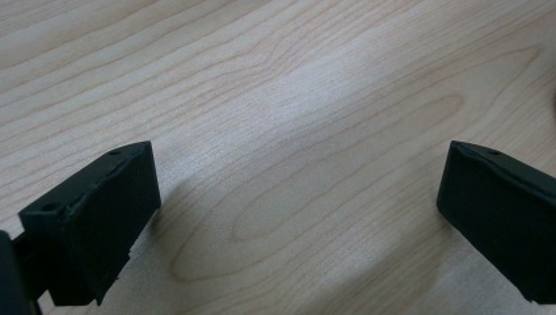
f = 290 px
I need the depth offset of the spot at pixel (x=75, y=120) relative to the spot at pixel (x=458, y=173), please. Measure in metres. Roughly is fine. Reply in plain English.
With the spot at pixel (x=458, y=173) set to zero depth, the spot at pixel (x=75, y=120) sits at 0.03 m.
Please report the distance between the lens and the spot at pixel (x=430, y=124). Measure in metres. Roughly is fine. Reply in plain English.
In camera coordinates, the spot at pixel (x=430, y=124) has a depth of 0.11 m.
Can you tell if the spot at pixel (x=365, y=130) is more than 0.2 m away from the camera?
no
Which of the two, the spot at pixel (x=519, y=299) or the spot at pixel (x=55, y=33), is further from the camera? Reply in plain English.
Comparing the spot at pixel (x=519, y=299) with the spot at pixel (x=55, y=33), the object at greater depth is the spot at pixel (x=55, y=33).
